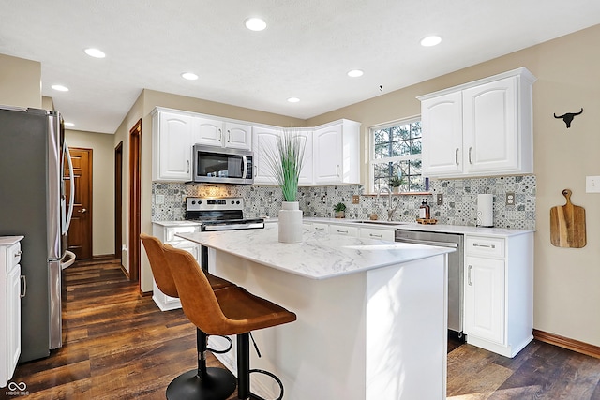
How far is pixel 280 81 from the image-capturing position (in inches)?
146

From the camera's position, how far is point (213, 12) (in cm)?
234

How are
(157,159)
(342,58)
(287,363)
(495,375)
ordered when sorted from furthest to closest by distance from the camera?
1. (157,159)
2. (342,58)
3. (495,375)
4. (287,363)

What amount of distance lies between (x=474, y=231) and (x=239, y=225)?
246cm

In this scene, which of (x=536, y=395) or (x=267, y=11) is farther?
(x=267, y=11)

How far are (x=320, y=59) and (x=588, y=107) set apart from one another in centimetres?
215

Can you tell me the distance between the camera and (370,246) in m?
1.83

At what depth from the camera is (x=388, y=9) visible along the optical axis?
7.54ft

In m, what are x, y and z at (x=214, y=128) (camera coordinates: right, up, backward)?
(-1.05, 0.87, -4.16)

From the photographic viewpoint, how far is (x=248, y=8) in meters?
2.29

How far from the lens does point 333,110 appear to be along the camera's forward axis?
4.89 meters

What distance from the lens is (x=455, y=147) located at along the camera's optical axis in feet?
10.1

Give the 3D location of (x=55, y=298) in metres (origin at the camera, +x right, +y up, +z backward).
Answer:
(-1.79, -0.72, -2.49)

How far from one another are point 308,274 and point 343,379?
0.59 meters

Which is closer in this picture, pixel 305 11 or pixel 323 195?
pixel 305 11

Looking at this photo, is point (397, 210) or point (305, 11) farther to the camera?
point (397, 210)

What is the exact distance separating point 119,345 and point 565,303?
351 cm

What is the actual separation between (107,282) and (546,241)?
5.08 meters

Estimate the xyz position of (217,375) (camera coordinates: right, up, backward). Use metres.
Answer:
(-0.51, -1.08, -2.08)

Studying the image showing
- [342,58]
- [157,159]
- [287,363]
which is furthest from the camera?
[157,159]

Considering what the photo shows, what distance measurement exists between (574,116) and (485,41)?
2.95 feet

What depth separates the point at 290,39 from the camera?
2.74 m

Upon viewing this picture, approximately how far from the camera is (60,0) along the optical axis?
221 cm
